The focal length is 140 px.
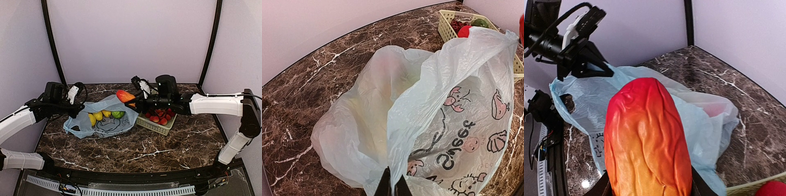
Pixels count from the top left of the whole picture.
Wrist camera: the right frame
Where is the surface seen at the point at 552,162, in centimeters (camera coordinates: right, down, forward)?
(-31.3, 20.5, 33.7)

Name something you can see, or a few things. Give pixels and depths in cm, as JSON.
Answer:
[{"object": "mango-shaped fruit", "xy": [647, 139], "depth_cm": 6.7}]

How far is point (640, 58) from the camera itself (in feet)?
2.269

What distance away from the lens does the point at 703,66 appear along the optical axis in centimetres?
54.9

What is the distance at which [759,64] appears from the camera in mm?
404

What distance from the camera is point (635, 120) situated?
7.1 centimetres

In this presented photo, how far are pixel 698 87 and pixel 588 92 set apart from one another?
0.353 m

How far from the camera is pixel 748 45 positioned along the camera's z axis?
1.365 ft

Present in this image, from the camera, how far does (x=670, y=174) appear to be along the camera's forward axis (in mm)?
61

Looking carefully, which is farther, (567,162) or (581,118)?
(567,162)

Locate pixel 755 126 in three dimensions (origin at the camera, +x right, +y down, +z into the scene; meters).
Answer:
(0.293, 0.081, 0.315)

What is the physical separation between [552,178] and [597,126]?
0.813 feet

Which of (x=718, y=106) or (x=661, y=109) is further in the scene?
(x=718, y=106)

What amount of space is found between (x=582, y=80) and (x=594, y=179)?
0.812 feet

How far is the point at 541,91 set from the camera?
14.54 inches

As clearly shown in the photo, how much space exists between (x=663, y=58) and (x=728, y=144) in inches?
19.16

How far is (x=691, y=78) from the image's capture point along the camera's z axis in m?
0.506

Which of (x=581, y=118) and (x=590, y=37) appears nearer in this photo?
(x=581, y=118)
